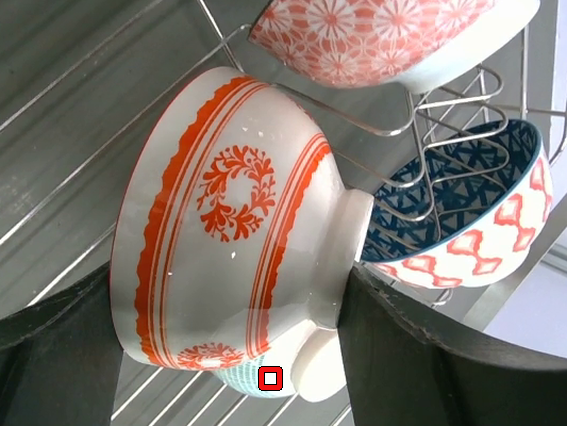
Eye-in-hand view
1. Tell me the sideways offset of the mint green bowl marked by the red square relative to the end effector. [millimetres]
right: 18
